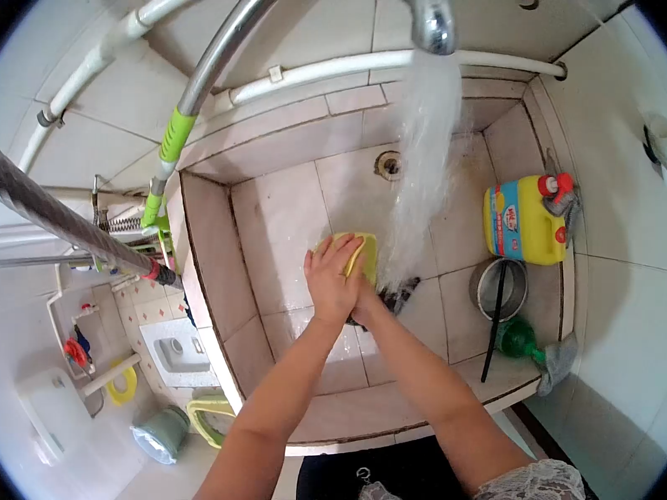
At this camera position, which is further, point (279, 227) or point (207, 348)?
point (279, 227)

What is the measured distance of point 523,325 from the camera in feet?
1.416

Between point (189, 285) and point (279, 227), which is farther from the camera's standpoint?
point (279, 227)

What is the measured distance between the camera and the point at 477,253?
0.506 m

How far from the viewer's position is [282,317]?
0.542 meters

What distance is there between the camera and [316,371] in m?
0.325

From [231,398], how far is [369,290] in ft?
1.012

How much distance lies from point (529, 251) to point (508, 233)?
7.1cm

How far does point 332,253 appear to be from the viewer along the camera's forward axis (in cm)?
38.5

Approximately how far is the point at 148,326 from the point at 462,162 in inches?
61.58

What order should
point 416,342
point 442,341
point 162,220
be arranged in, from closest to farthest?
point 416,342, point 162,220, point 442,341

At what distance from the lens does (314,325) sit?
0.363 m

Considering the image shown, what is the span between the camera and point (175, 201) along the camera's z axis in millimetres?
359

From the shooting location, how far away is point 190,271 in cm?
36.4

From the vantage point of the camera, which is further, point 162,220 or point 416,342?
point 162,220

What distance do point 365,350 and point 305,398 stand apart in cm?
25.6

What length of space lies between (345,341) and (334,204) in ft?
0.962

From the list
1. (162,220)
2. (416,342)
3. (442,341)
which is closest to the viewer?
(416,342)

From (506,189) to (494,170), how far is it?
13.0 centimetres

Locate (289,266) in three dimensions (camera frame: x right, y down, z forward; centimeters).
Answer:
(-9.1, 3.4, 53.1)

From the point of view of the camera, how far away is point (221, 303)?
1.317ft

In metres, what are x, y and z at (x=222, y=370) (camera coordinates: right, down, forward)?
(-0.188, 0.203, 0.370)

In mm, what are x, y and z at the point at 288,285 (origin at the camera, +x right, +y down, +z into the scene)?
(-96, 75, 534)
